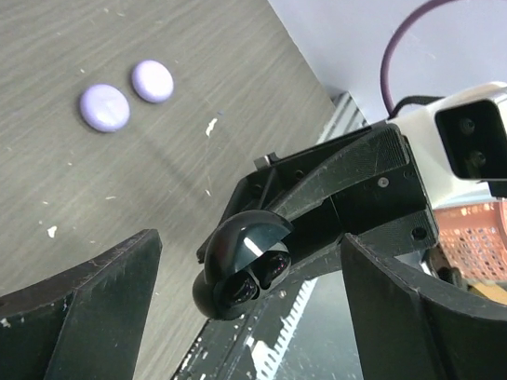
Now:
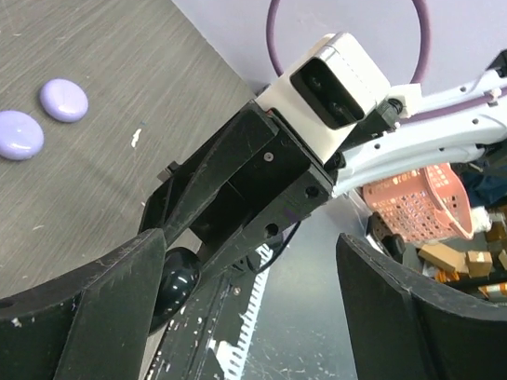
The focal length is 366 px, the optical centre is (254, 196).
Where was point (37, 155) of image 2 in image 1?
[120, 129]
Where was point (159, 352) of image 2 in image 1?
[199, 338]
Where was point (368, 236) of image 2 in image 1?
[423, 263]
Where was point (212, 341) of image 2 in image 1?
[250, 338]
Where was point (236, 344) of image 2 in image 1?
[273, 346]
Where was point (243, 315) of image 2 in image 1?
[284, 319]
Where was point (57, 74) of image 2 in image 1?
[149, 56]
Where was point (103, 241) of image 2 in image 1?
[166, 221]
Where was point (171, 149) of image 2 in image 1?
[242, 143]
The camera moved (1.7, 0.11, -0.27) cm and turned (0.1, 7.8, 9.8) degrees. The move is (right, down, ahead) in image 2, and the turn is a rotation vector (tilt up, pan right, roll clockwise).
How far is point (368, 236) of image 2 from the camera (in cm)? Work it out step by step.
Match in image 1: (423, 263)
Lens distortion: small
Without the rotation = (423, 263) rotated by (-0.1, -7.8, -9.8) degrees = (374, 236)
Parallax in x = 374 - 368 = 6 px, too small to triangulate
Depth ≈ 87.1 cm
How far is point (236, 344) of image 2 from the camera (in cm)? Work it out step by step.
Match in image 1: (273, 346)
Lens distortion: small
Without the rotation = (273, 346) rotated by (-0.1, -7.8, -9.8) degrees = (249, 345)
Parallax in x = 249 - 236 = 13 px
Pixels from centre = 249 - 254 = -5 px
Depth = (focal length · move right - pixels from centre · move ahead) / parallax = (366 · 1.7 - (-5) · (-0.27)) / 13 = (622.2 - 1.35) / 13 = 620.85 / 13 = 47.8 cm
